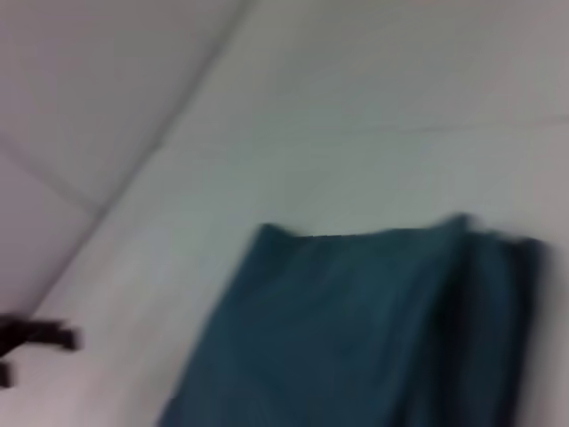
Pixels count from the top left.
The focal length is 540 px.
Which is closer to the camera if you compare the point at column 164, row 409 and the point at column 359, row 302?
the point at column 359, row 302
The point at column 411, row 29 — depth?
656 mm
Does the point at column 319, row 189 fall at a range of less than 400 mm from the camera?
no
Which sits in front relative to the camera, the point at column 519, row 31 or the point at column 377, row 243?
the point at column 377, row 243
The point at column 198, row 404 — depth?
469 mm
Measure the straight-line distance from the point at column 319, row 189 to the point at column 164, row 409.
264 mm
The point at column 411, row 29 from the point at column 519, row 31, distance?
157 mm
